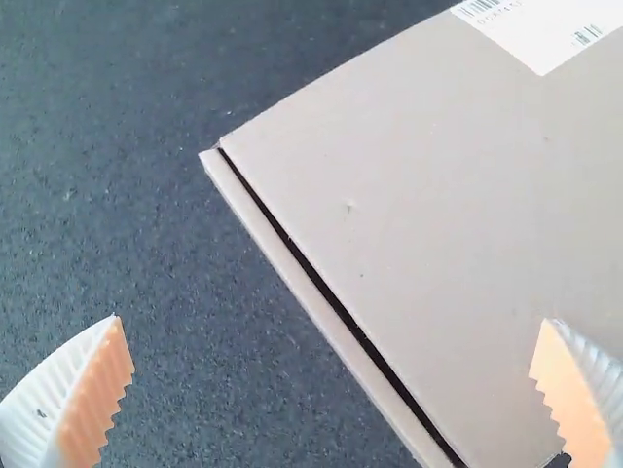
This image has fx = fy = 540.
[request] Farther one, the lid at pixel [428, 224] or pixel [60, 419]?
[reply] the lid at pixel [428, 224]
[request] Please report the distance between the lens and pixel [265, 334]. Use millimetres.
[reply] 232mm
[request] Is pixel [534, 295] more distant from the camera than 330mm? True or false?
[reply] false
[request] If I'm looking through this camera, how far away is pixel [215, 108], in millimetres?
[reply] 255mm
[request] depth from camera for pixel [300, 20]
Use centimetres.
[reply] 26.7cm
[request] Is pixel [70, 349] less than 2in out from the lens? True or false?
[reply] false
